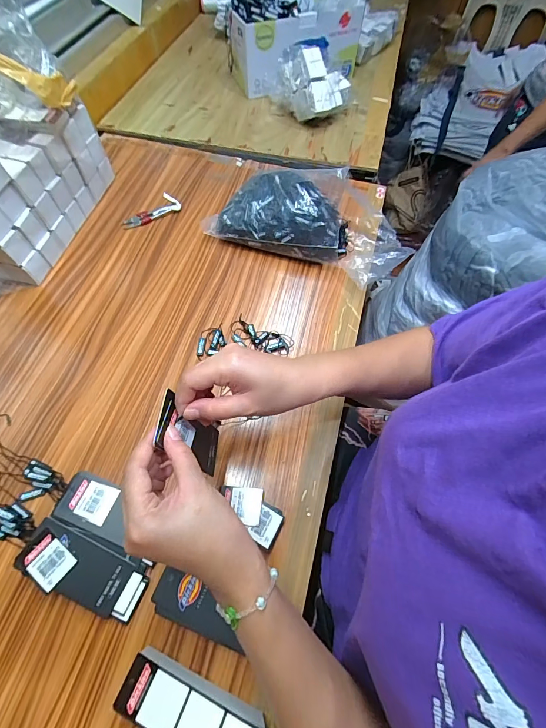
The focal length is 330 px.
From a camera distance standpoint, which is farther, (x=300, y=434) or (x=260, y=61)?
(x=260, y=61)

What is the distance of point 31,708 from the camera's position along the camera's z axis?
318 mm

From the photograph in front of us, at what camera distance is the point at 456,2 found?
4.579 ft

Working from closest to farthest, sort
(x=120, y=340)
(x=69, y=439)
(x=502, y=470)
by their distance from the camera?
(x=502, y=470)
(x=69, y=439)
(x=120, y=340)

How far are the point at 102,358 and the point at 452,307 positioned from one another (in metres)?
0.738

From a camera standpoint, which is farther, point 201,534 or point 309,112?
point 309,112

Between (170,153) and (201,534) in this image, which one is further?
(170,153)

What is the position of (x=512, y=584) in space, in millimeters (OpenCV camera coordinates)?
(121, 111, 179)

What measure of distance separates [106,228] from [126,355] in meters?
0.272

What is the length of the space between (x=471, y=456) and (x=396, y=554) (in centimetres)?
8.8

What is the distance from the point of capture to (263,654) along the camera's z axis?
234 mm

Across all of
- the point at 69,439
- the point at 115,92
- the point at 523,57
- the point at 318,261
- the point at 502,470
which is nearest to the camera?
the point at 502,470

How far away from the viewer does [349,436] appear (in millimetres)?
501

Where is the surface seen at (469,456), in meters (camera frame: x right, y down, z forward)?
(0.133, 0.062, 0.234)

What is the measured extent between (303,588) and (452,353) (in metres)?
0.288

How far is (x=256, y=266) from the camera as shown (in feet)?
1.792

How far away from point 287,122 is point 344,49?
228 millimetres

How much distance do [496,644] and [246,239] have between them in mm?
525

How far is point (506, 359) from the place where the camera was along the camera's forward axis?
0.828 feet

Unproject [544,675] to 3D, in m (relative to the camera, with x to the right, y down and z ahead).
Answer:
(0.118, 0.135, 0.156)

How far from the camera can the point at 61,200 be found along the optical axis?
52.0 centimetres

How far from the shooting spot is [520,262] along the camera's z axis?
24.84 inches

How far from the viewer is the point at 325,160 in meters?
0.648
